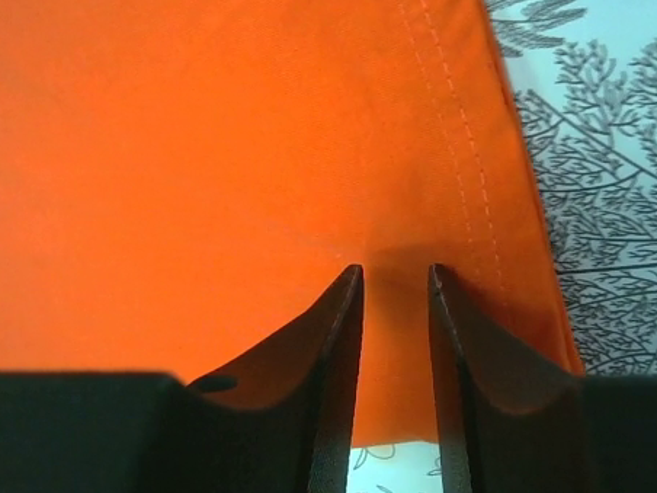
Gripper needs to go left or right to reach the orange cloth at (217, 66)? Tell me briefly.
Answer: Left, as far as I can tell.
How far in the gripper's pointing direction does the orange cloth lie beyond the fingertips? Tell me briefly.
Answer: 5.0cm ahead.
